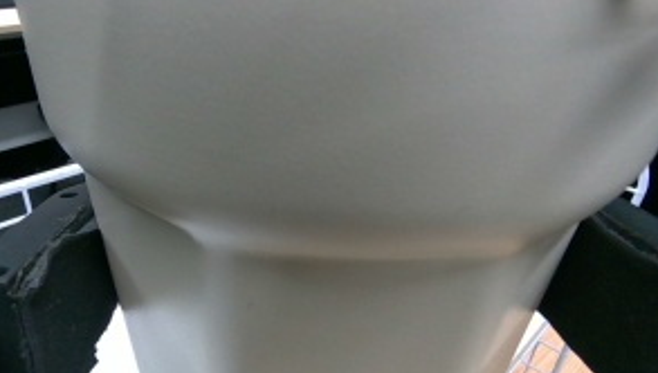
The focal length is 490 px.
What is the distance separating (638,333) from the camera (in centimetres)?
7.8

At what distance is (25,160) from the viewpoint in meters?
1.852

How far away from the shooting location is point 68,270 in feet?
0.239

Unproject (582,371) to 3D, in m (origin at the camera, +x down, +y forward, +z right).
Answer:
(0.170, 0.452, 0.231)

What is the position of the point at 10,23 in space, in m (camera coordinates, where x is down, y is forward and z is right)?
(-0.420, 1.213, -0.821)

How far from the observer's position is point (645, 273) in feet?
0.251

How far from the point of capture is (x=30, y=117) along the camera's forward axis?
170.4 centimetres

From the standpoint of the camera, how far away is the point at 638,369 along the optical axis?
7.8 cm

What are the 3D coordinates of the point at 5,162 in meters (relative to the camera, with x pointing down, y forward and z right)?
(-0.093, 1.800, -1.255)

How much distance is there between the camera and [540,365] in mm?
449

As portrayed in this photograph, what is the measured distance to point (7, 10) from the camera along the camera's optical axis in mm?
1340

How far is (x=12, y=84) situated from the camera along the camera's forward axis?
5.640 feet
